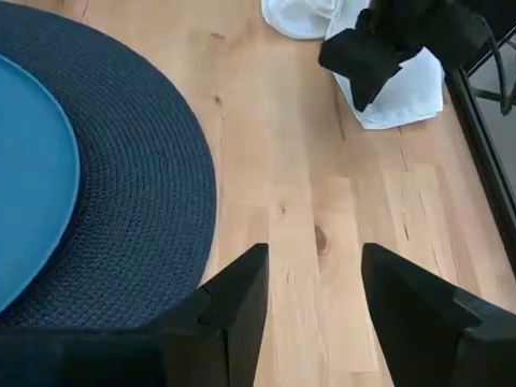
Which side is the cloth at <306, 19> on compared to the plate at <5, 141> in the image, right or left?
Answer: right
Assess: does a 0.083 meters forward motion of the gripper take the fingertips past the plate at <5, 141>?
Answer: no
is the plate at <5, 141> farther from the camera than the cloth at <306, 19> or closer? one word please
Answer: closer
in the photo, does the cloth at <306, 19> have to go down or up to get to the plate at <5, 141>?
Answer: down
